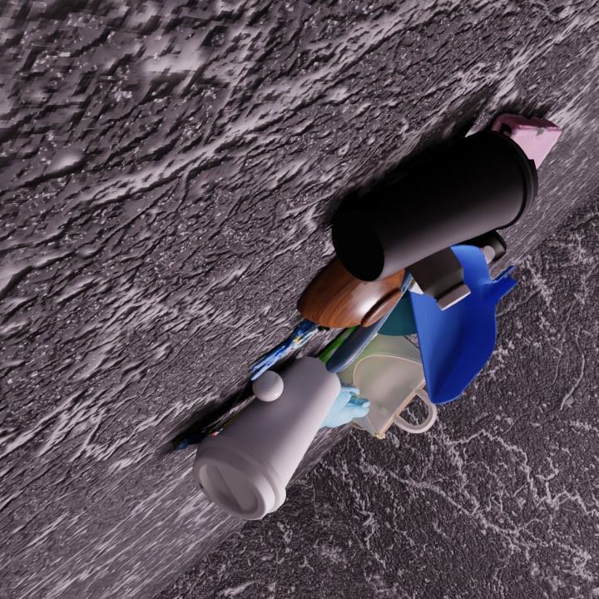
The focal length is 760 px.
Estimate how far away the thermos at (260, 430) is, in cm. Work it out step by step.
Edge pixels: (208, 498), (340, 382)
Physical size parallel to the image plane ≈ 24.0 cm
Size in the image = √((340 − 208)² + (498 − 382)²) = 176 px
Distance from the camera = focal length × physical size / size in the image = 760 × 24.0 / 176 = 103.6 cm
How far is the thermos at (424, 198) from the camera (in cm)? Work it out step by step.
Edge pixels: (333, 246), (534, 163)
Physical size parallel to the image plane ≈ 21.5 cm
Size in the image = √((534 − 333)² + (246 − 163)²) = 217 px
Distance from the camera = focal length × physical size / size in the image = 760 × 21.5 / 217 = 75.3 cm
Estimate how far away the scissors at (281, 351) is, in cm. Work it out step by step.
Edge pixels: (249, 380), (314, 323)
Physical size parallel to the image plane ≈ 11.0 cm
Size in the image = √((314 − 249)² + (380 − 323)²) = 86 px
Distance from the camera = focal length × physical size / size in the image = 760 × 11.0 / 86 = 97.2 cm
